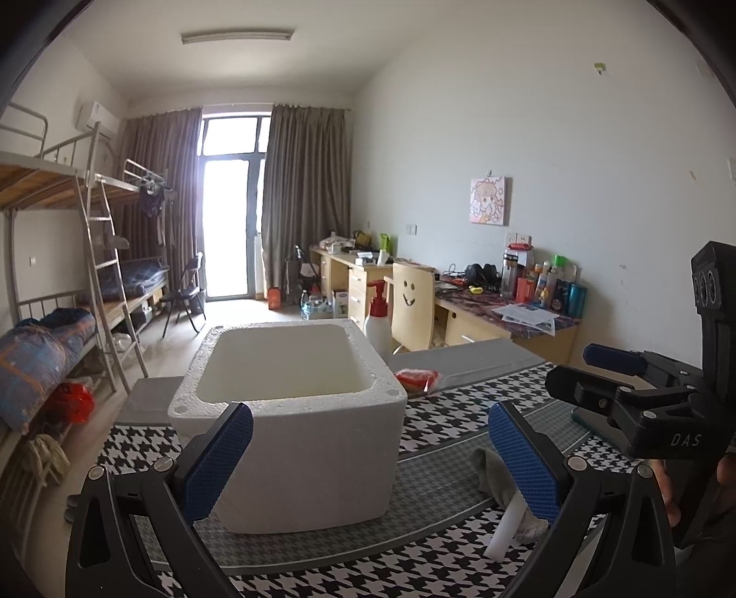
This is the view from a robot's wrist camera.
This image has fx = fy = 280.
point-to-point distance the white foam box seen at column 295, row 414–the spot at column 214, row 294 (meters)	3.96
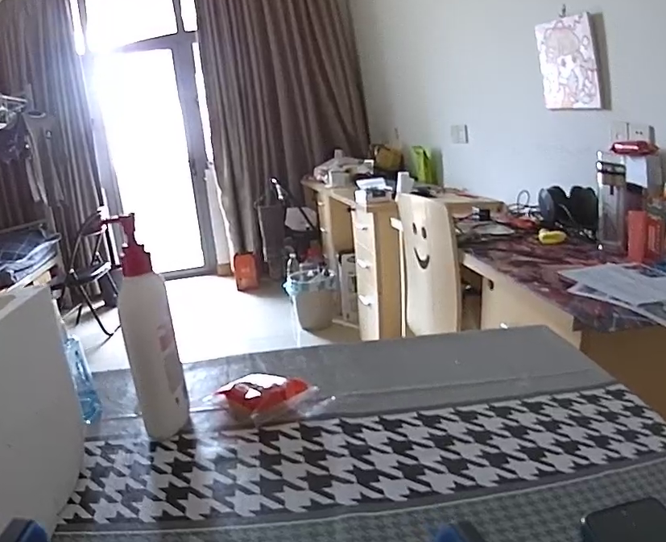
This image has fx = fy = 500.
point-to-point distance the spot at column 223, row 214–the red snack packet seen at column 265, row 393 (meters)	3.48
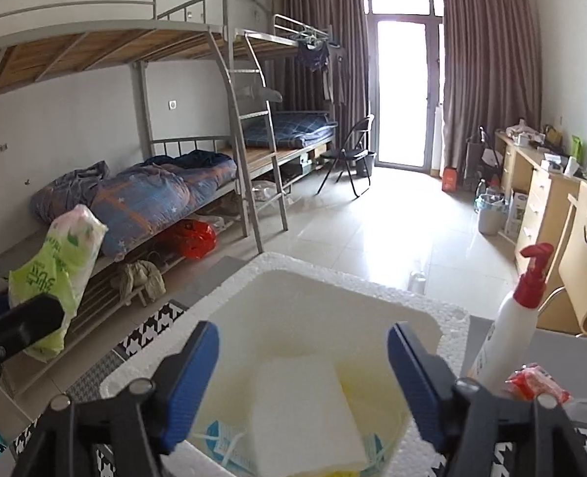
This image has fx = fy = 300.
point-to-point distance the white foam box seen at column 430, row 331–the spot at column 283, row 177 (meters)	2.90
